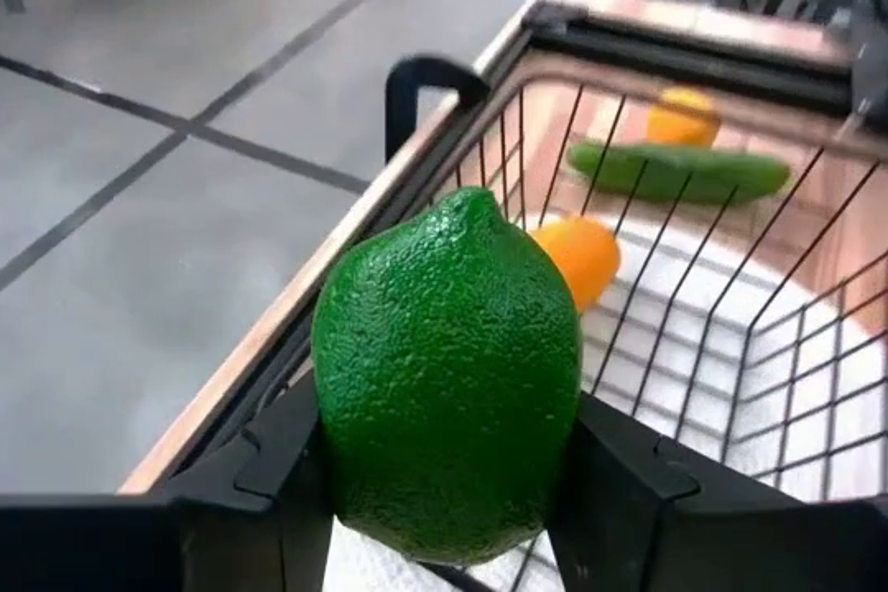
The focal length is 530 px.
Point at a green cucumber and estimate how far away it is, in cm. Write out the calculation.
Position in the image: (716, 173)
Edges: (575, 168), (787, 180)
Span in pixels = √((787 - 575)² + (180 - 168)²) = 212 px
Real span ≈ 16.1 cm
Depth = focal length × real span / span in pixels = 530 × 16.1 / 212 = 40.2 cm
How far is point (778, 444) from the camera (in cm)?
30.7
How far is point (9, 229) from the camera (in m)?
1.626
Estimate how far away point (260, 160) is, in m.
1.796
